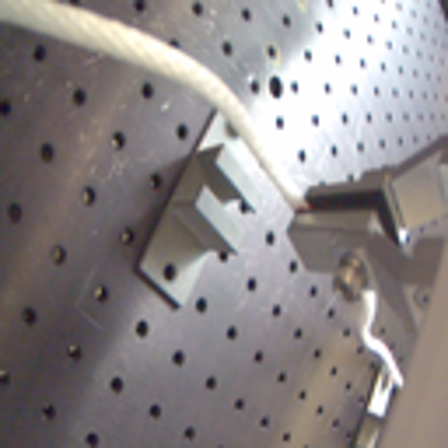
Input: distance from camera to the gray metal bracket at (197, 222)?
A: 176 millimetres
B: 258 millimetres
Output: A: 176 millimetres
